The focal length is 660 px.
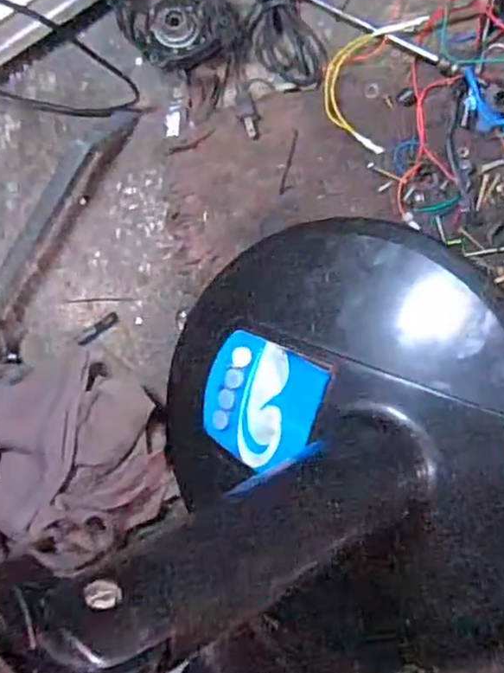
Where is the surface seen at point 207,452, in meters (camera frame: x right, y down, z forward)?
(-0.036, 0.099, 0.612)

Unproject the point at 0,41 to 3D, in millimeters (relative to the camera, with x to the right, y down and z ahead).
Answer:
(-216, -254, 567)

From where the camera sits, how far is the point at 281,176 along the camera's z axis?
572 millimetres

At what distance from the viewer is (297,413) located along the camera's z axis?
1.698ft

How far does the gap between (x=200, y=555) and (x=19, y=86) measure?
463mm

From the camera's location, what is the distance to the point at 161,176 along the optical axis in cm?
61.1

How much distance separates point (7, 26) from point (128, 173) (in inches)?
6.26

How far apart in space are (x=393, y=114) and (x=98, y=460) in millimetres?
377

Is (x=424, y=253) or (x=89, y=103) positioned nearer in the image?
(x=424, y=253)

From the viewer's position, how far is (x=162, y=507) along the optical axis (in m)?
0.614

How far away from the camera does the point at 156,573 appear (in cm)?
60.2

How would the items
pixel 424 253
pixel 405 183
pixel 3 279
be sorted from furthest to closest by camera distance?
1. pixel 3 279
2. pixel 405 183
3. pixel 424 253

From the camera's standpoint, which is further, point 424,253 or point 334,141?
point 334,141

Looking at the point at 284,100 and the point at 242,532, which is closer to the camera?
the point at 284,100

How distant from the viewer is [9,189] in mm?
649

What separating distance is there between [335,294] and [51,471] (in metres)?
0.264

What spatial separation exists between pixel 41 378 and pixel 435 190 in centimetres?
36.8

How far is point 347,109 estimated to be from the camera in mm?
553

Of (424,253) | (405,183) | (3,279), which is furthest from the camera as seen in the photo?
(3,279)

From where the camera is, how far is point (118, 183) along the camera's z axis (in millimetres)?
622

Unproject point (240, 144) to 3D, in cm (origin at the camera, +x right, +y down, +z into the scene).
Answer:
(-1.0, -17.1, 57.3)

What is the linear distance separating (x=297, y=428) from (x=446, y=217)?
21.5cm

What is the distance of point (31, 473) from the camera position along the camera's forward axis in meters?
0.564
